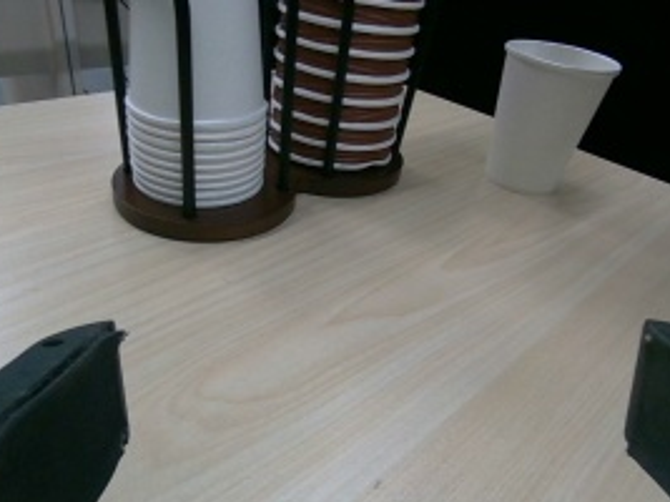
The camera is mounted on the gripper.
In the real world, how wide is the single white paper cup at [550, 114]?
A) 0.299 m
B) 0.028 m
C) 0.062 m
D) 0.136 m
C
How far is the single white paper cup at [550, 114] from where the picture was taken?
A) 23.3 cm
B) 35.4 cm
B
